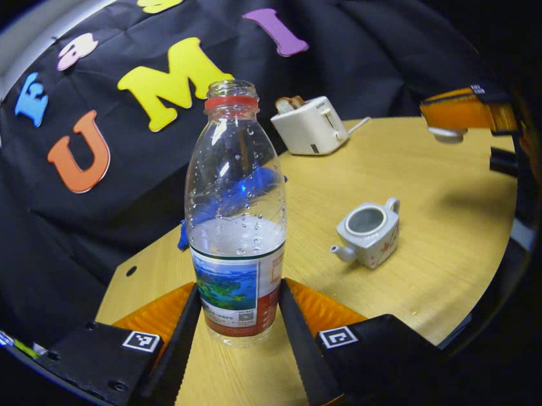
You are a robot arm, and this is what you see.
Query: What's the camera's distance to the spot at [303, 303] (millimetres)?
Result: 108 millimetres or so.
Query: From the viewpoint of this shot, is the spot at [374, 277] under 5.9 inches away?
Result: No.
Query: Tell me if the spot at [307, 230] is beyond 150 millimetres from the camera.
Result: Yes.
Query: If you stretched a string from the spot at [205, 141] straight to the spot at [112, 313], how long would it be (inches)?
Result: 21.3 inches
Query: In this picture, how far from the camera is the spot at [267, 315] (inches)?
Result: About 4.8 inches.
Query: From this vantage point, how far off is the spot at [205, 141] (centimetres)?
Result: The spot at [205, 141] sits about 9.9 centimetres away.
